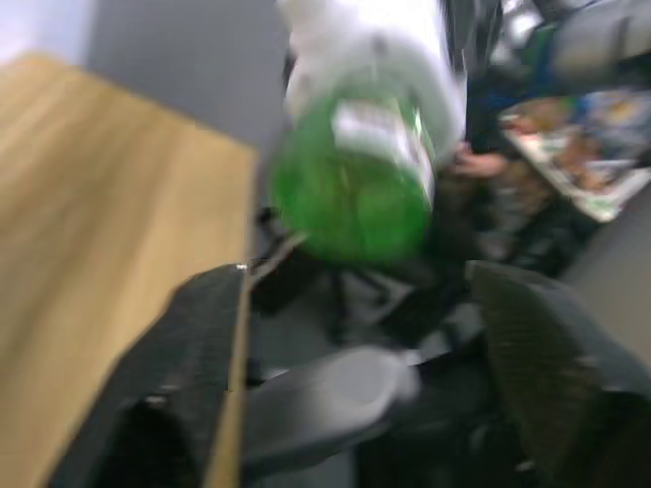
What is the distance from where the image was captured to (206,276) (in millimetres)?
88

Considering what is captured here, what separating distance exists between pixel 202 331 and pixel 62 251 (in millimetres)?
314

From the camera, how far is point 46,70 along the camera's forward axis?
1.580 ft

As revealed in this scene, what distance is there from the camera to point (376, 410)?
0.393 metres

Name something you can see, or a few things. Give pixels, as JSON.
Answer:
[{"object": "bottle", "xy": [354, 187]}]

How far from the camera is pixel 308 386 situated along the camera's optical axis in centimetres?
43.5

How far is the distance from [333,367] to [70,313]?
258 millimetres

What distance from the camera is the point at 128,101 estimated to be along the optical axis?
20.87 inches

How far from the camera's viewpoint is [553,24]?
0.321m

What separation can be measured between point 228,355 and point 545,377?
55 mm

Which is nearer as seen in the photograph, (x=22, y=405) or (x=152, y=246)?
(x=22, y=405)

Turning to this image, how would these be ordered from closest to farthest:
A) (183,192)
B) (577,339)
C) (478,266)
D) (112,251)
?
(577,339), (478,266), (112,251), (183,192)

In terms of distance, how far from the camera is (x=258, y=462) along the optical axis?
1.439ft

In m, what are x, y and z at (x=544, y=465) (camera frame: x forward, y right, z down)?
(0.067, 0.038, 0.038)

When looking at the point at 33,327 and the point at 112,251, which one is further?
the point at 112,251

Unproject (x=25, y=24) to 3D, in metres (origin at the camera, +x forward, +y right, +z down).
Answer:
(0.452, -0.330, -0.241)

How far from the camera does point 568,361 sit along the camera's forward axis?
6.5cm

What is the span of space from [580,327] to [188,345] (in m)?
0.066
